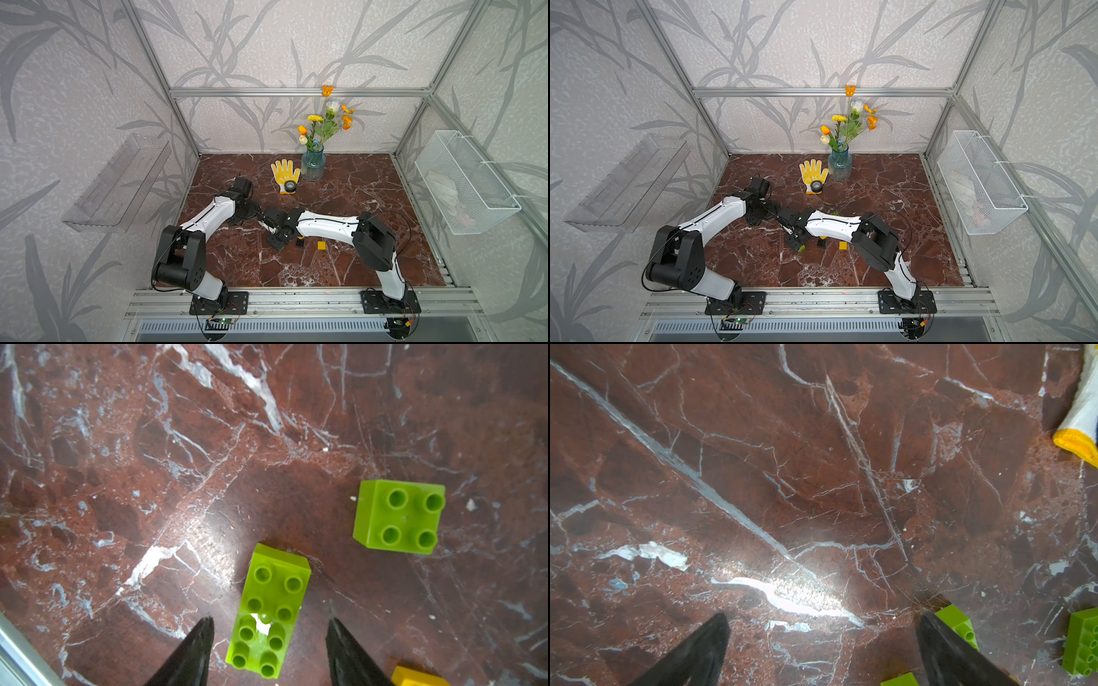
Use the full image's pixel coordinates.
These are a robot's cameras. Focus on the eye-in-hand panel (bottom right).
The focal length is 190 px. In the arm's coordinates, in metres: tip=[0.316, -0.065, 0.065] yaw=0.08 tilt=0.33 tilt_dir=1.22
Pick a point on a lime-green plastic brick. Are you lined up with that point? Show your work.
Lime-green plastic brick: at (956, 621)
Where the gripper would land: (813, 571)
Error right in the picture ≈ 0.116 m
Error up in the picture ≈ -0.043 m
Picture right, in the arm's axes = (cos(yaw), sin(yaw)) = (cos(0.08), sin(0.08)) = (0.997, 0.080)
Picture up, in the arm's axes = (-sin(yaw), cos(yaw)) = (-0.080, 0.997)
Move = error right × picture right + error up × picture up = 0.116 × (0.997, 0.080) + (-0.043) × (-0.080, 0.997) = (0.119, -0.034) m
Goal = tip + move = (0.316, -0.065) + (0.119, -0.034) = (0.435, -0.099) m
Distance to move = √(0.119² + (-0.034)²) = 0.124 m
Lined up (within 0.02 m)? 0.124 ≥ 0.02, so no
